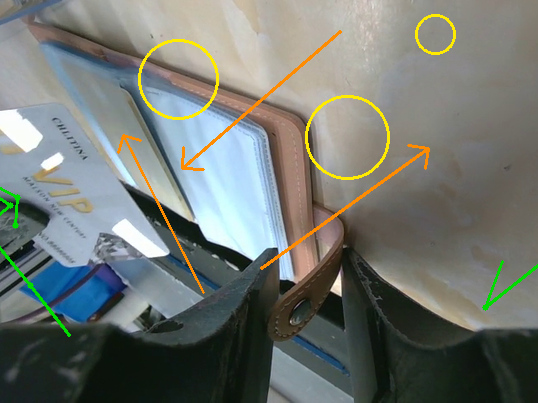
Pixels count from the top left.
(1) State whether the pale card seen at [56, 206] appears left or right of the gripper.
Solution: I'm going with left.
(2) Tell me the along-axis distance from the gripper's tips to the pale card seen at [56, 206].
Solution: 1.3 cm.
